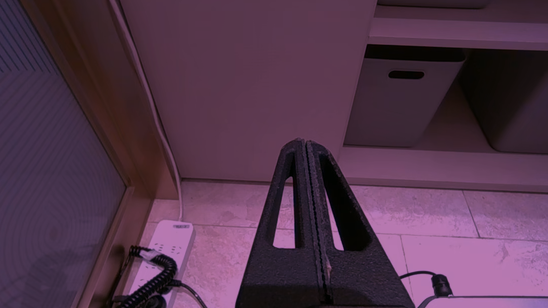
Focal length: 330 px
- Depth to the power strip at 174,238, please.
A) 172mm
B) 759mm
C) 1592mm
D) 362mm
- B
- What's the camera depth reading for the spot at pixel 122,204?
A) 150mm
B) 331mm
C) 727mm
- C
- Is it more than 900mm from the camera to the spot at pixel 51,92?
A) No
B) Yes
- A
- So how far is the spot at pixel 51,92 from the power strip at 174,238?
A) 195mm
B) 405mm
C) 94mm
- B
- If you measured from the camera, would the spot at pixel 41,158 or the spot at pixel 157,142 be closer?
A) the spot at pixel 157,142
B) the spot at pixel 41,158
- B
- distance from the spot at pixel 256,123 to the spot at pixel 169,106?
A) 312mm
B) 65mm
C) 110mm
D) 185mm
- D
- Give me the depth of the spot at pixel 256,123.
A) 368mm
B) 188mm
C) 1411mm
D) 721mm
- D
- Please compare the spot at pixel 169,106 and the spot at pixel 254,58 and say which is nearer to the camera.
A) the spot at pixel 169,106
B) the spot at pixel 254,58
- B
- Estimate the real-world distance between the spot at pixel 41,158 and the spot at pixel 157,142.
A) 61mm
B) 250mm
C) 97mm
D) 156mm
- B
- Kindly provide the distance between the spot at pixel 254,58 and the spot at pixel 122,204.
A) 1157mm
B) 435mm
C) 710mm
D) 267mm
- B
